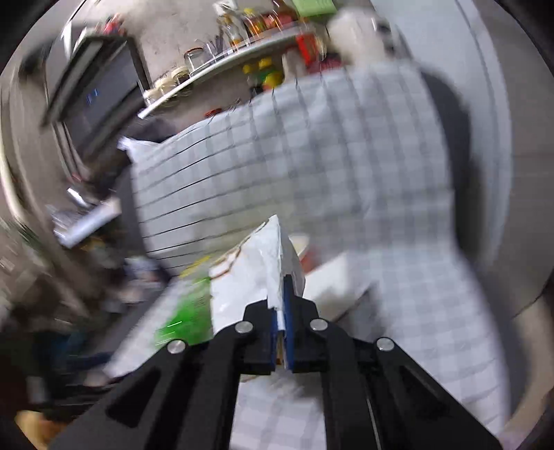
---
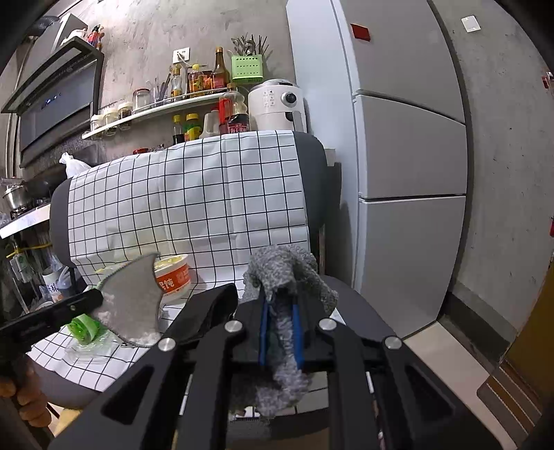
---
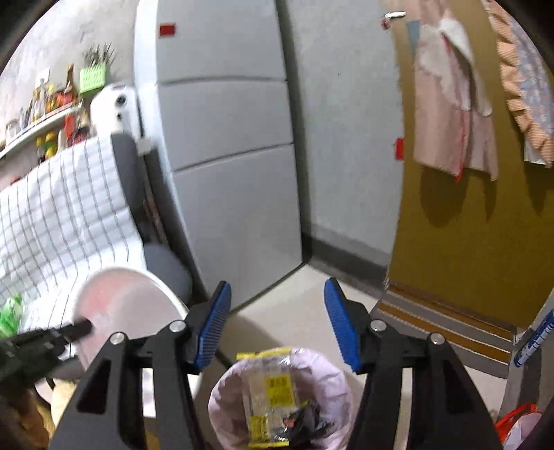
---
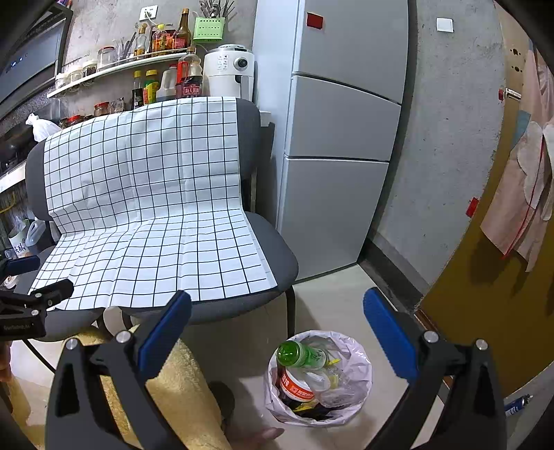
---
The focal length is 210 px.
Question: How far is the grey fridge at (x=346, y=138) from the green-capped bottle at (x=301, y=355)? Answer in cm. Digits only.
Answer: 67

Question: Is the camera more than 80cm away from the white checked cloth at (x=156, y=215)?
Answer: Nope.

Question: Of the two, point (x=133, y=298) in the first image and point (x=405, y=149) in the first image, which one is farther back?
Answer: point (x=133, y=298) in the first image

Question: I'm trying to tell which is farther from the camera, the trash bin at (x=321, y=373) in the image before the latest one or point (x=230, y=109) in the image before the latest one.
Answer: point (x=230, y=109) in the image before the latest one

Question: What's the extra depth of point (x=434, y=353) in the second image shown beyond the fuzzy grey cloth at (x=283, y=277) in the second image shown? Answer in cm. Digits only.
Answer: 49

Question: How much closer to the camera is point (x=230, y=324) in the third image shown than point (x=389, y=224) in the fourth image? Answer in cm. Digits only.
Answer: 18

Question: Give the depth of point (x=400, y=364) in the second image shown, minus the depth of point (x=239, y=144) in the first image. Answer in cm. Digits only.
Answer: -30

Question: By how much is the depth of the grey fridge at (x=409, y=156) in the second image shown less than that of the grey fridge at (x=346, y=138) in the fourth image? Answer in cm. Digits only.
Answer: 20

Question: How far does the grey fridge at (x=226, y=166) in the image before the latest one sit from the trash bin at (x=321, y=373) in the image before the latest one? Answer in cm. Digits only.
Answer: 62

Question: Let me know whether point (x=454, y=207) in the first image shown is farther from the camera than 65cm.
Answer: Nope.

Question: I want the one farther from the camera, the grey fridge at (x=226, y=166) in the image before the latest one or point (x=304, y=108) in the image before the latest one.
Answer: point (x=304, y=108) in the image before the latest one

